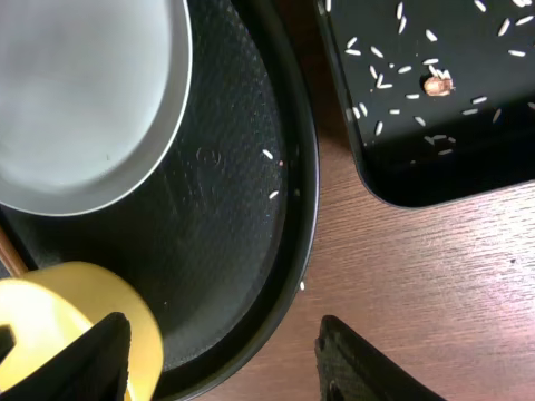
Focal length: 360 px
[request] Relative to the gripper, is the shallow black tray at (519, 149) on the left? True or false?
[reply] false
[request] How far does the arm still need to advance before the fingertips are even with the shallow black tray at (519, 149)? Measure in inches. A rough figure will do.
[reply] 4
